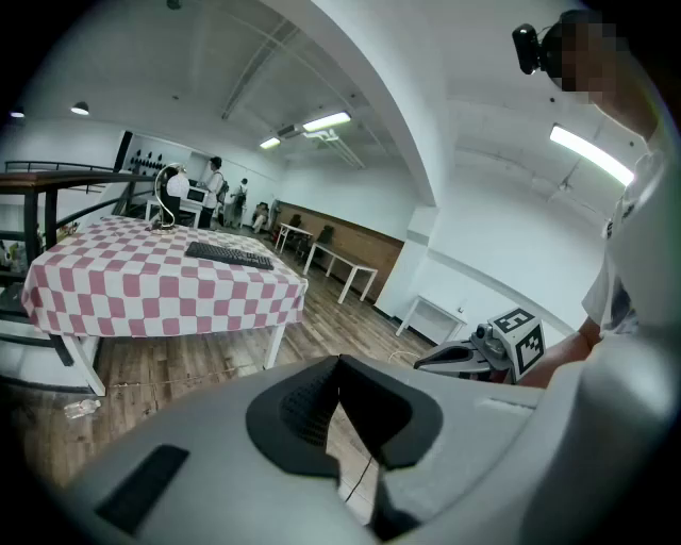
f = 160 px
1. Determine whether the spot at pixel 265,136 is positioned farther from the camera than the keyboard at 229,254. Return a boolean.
true
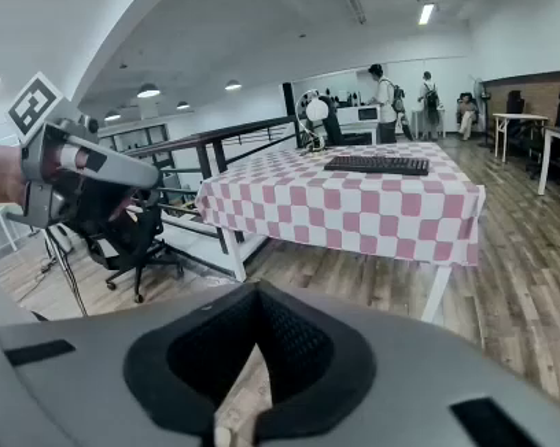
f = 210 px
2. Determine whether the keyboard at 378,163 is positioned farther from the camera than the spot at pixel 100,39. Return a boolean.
false
